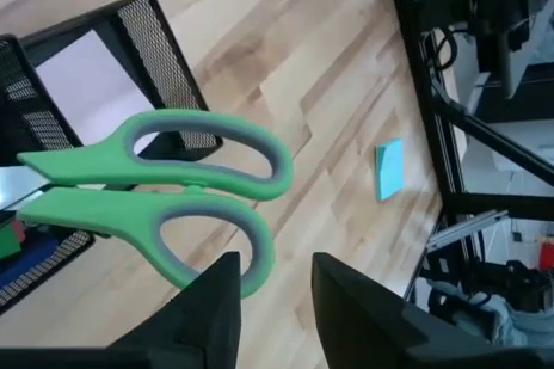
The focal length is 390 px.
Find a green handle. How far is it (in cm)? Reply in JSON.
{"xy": [102, 163], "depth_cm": 12.2}
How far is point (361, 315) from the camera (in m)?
0.072
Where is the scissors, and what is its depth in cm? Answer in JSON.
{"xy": [32, 190], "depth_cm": 12.2}
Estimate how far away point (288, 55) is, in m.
0.382
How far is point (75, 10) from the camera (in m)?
0.235
